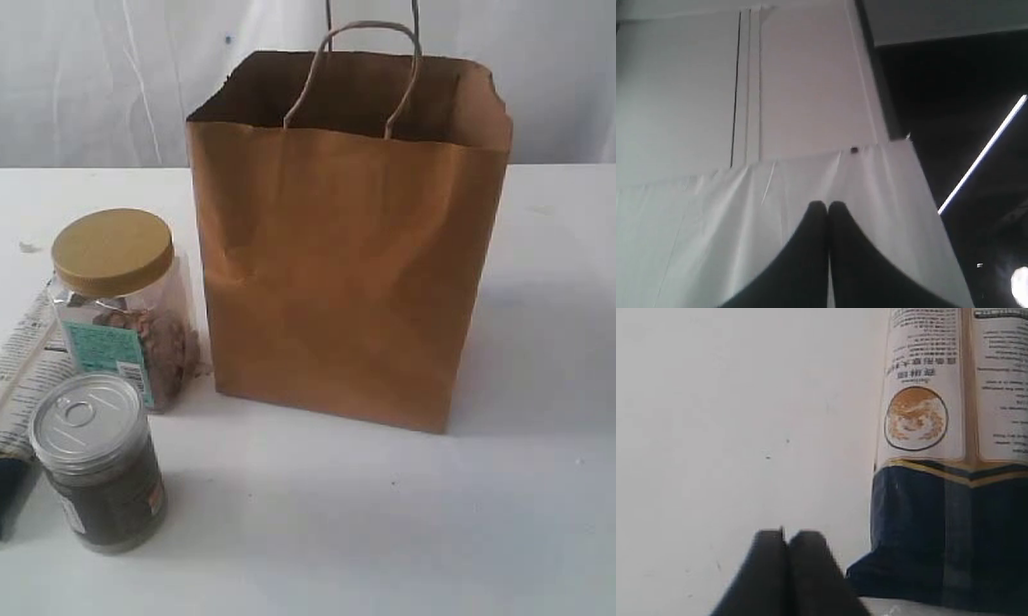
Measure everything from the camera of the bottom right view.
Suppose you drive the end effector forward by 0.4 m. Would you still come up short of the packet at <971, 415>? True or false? false
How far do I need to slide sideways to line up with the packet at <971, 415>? right 85 mm
